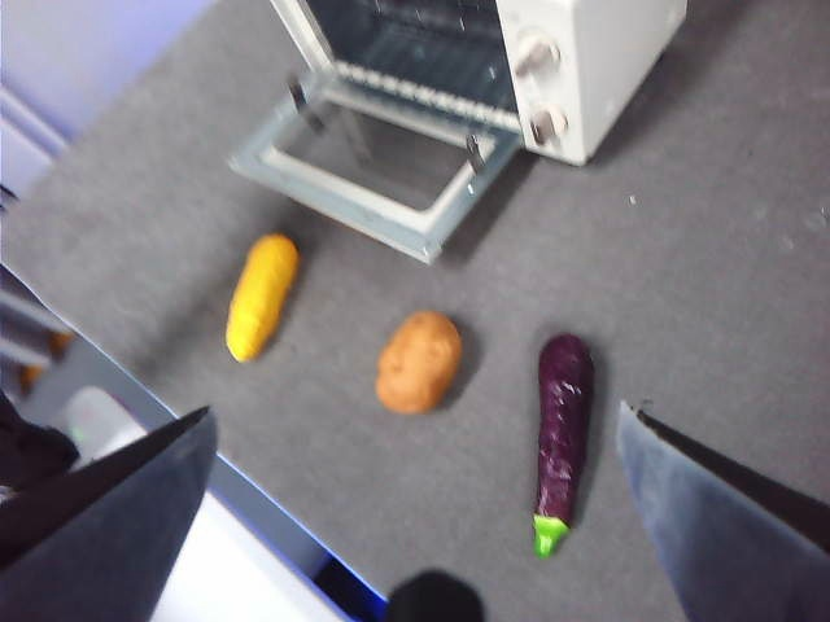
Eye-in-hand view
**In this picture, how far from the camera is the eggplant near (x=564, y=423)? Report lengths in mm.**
437

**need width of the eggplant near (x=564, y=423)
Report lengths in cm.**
3.5

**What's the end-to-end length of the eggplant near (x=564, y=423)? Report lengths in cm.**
15.6

